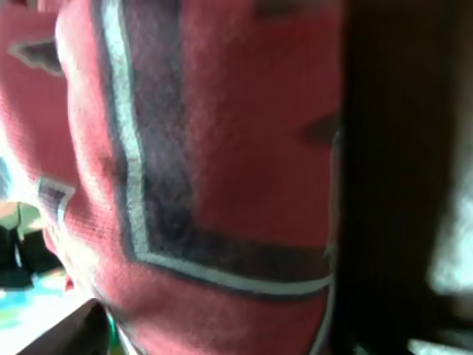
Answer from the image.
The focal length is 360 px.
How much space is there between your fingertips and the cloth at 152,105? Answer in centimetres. Measured at the fingertips, my distance to the cloth at 152,105 is 6.1 cm.
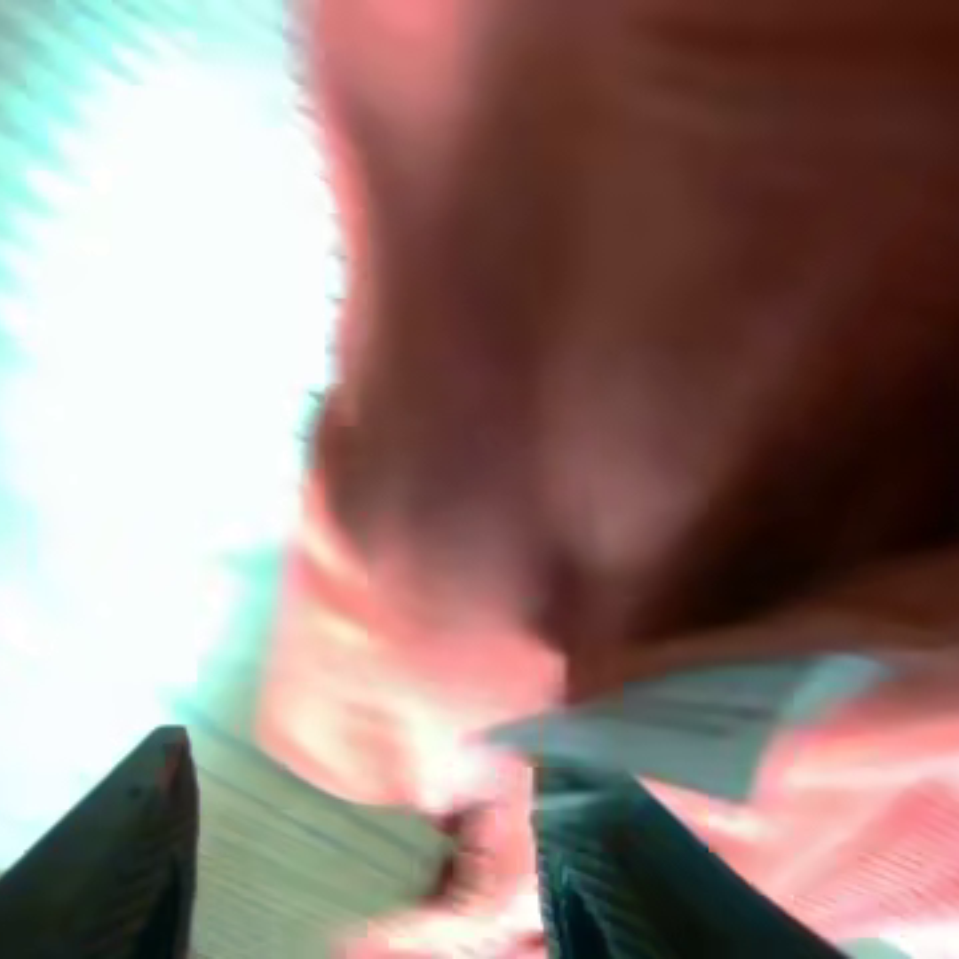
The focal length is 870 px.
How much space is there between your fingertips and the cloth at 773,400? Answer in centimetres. Measured at the fingertips, my distance to the cloth at 773,400 is 8.4 cm.
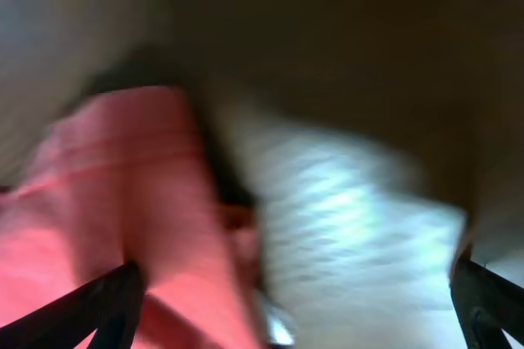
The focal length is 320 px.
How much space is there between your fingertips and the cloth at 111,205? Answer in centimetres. Measured at the fingertips, my distance to the cloth at 111,205 is 5.6 cm.
